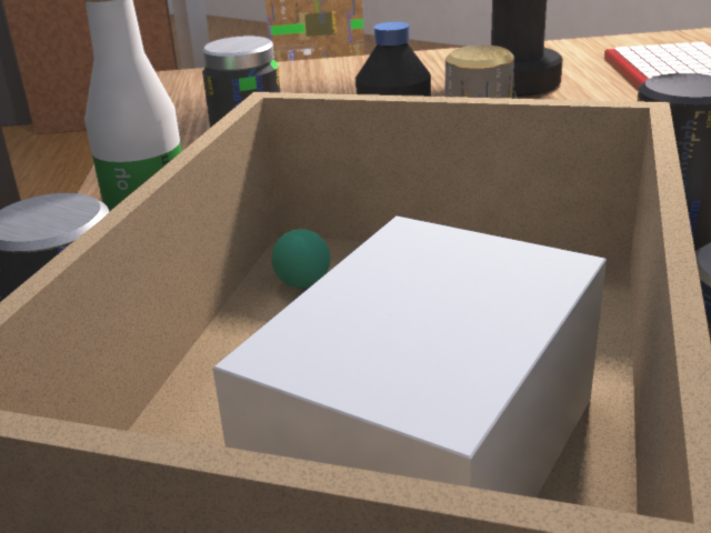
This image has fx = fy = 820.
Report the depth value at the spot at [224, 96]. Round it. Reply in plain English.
The depth is 67cm.
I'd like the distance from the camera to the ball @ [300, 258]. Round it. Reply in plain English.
About 57cm.
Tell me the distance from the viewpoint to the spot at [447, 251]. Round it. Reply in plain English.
Approximately 44cm.
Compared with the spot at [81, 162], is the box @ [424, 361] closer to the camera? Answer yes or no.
Yes
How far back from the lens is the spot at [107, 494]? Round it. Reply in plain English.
Approximately 29cm.
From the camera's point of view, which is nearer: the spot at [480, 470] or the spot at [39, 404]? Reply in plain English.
That's the spot at [480, 470].
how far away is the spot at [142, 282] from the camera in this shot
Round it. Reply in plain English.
I'd estimate 47cm.
